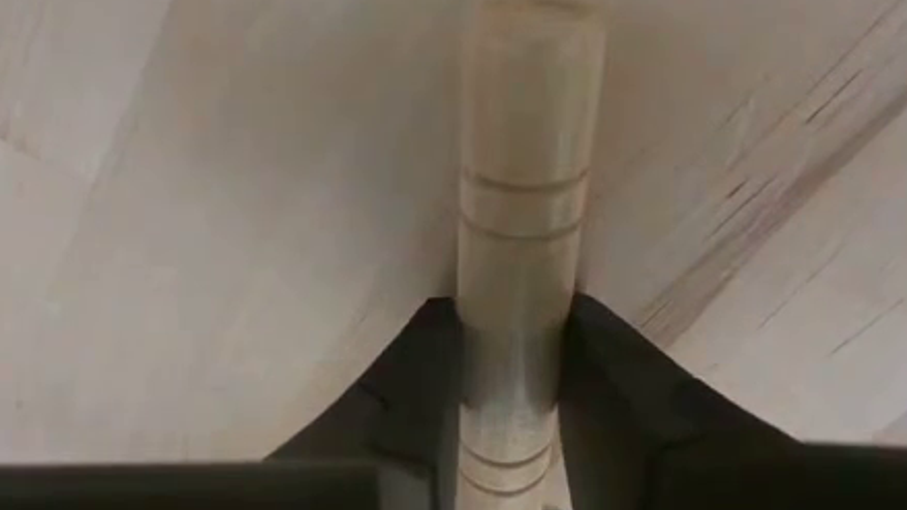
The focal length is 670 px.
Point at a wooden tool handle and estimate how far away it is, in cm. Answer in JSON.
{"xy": [532, 81], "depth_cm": 7.4}
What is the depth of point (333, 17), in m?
0.089
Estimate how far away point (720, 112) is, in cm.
9.3
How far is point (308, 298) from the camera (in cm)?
11.0
